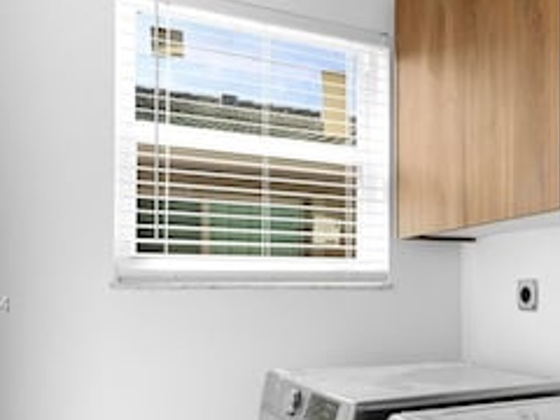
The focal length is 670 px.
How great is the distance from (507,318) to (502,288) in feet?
0.36

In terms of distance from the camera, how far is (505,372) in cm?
191

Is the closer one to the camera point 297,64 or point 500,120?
point 500,120

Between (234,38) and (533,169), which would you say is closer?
(533,169)

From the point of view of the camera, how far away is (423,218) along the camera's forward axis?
2.09 m

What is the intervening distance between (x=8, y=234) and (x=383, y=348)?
3.85 feet

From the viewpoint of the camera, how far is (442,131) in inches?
77.6

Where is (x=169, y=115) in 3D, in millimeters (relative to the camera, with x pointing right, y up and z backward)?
(-311, 278, -2319)

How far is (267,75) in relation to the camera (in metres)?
2.43

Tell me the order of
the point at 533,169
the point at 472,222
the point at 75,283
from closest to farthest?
1. the point at 533,169
2. the point at 472,222
3. the point at 75,283

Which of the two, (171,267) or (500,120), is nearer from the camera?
(500,120)

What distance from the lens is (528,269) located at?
2036mm

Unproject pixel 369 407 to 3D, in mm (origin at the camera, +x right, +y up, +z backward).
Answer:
(186, -410, -1371)

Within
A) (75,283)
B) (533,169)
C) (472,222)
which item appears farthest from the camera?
(75,283)

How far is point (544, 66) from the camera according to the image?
1.49m

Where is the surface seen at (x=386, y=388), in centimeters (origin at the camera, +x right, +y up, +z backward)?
(25, -43, -157)

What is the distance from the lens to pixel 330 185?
2447 mm

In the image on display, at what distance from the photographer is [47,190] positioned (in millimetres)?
2181

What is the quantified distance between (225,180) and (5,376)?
0.85 metres

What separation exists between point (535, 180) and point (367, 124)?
1058mm

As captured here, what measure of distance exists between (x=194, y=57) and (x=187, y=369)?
99cm

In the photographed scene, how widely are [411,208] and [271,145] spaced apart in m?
0.53

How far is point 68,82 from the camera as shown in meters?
2.23
